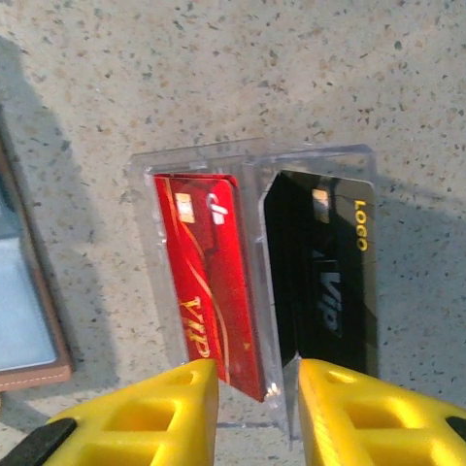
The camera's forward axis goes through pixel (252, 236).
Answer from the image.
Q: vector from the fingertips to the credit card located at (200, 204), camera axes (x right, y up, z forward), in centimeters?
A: [-2.0, 4.6, 3.9]
